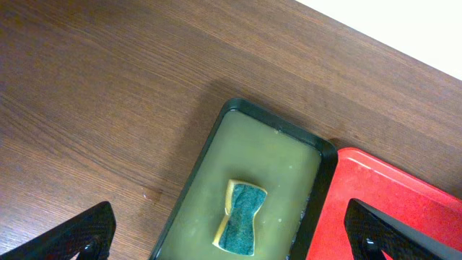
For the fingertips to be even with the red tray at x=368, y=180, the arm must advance 24.2 centimetres.
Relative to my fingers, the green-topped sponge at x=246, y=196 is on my right.
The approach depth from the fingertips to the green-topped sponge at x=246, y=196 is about 18.3 centimetres.
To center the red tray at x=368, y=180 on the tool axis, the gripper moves 22.9 centimetres right and 17.3 centimetres down.
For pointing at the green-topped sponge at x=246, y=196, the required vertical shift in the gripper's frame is down.
